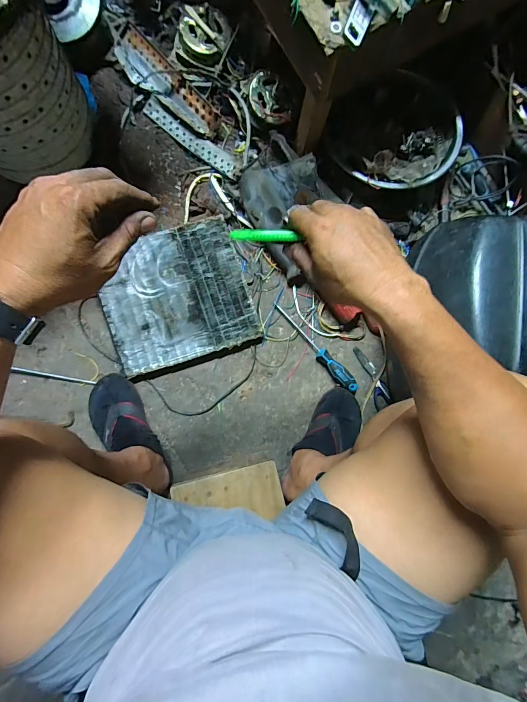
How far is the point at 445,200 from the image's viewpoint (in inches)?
31.88

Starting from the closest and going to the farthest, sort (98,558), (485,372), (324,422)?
1. (485,372)
2. (98,558)
3. (324,422)

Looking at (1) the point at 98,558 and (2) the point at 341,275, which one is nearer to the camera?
(2) the point at 341,275

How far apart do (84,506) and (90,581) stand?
0.072 metres

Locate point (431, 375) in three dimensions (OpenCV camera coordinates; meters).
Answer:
(0.140, 0.020, 0.290)

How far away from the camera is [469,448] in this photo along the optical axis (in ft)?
0.945

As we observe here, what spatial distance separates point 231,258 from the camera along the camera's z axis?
755mm

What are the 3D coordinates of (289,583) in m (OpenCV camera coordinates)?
(0.025, 0.218, 0.327)

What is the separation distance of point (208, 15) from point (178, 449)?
0.904 metres

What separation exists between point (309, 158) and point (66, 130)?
462mm

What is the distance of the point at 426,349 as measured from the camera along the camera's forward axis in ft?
0.934

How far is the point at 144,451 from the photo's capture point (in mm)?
641

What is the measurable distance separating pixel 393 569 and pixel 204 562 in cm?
20.7

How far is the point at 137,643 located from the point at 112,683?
0.102 feet

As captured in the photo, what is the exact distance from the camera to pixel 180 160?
78.4cm

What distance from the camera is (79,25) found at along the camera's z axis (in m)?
0.669

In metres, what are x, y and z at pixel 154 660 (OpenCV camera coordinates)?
(-0.089, 0.250, 0.283)

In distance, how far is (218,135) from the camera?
30.56 inches

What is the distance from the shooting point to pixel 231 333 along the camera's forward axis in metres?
0.740

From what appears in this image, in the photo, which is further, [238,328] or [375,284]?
[238,328]

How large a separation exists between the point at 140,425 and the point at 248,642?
0.464 m

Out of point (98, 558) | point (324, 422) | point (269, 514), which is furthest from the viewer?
point (324, 422)
